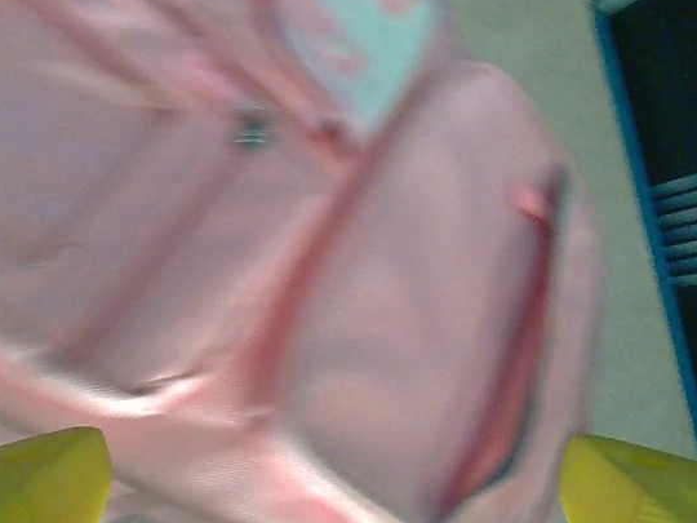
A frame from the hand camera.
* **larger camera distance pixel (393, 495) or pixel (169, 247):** pixel (393, 495)
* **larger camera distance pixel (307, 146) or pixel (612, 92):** pixel (612, 92)
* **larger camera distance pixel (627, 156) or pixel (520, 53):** pixel (627, 156)
